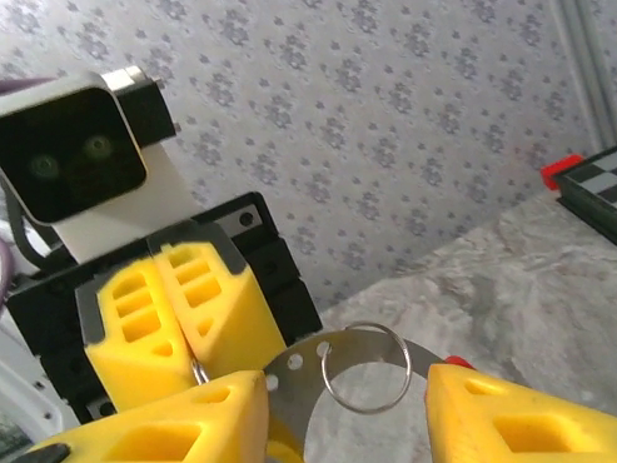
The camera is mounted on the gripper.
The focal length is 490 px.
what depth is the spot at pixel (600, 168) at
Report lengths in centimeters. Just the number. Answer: 63.7
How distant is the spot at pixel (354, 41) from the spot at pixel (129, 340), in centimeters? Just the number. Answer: 64.2
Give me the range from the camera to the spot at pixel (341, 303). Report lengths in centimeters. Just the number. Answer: 75.0
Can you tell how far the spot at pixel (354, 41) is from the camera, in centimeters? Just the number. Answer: 69.3
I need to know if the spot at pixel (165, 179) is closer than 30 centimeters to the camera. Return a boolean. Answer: True
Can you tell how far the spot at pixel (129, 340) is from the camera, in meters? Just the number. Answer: 0.141
